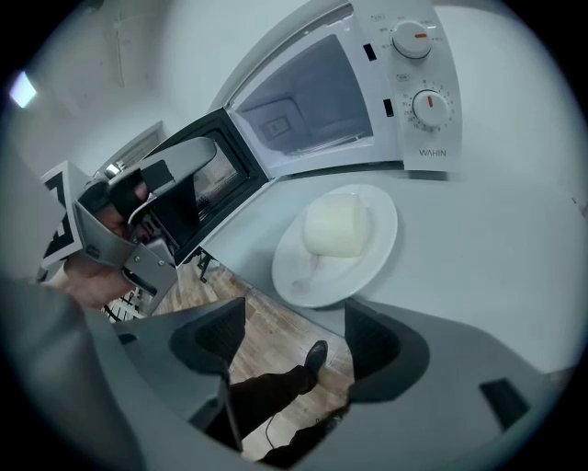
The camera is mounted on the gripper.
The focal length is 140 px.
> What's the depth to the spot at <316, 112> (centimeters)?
Its depth is about 38.9cm.
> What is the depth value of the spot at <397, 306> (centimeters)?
The depth is 8.6cm.
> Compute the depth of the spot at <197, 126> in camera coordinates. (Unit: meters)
Depth: 0.226m.
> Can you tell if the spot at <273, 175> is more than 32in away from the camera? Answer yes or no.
no
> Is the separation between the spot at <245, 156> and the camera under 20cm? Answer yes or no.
no
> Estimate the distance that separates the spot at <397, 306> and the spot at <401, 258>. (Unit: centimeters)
Approximately 4.5cm.
